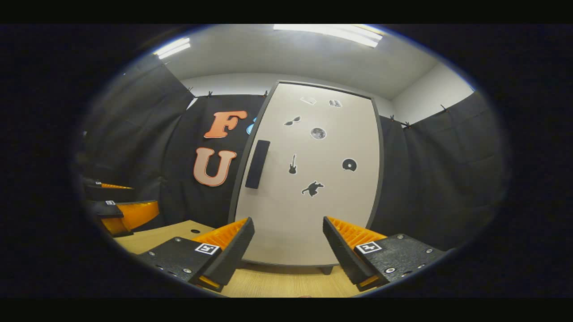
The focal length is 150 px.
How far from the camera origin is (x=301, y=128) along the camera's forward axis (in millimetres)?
415

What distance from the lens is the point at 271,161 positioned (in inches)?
15.23

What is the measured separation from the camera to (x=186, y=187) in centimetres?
77.6

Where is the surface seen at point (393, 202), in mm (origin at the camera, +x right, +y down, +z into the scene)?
(819, 336, 845)

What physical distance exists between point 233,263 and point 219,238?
2.7cm

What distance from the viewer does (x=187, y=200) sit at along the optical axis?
0.77 meters

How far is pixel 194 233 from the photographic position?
20.66 inches

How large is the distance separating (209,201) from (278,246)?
67.5 cm

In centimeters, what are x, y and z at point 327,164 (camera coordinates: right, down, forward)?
(11.1, -0.1, 38.4)

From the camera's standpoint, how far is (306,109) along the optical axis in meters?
0.44

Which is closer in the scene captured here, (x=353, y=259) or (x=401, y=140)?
(x=353, y=259)

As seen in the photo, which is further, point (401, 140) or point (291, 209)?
point (401, 140)

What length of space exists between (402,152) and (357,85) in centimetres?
155.9

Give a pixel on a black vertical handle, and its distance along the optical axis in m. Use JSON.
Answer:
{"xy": [257, 164], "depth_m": 0.372}

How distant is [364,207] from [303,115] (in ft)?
1.20

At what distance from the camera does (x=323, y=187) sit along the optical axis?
0.37 meters

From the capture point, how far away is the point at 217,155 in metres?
0.85
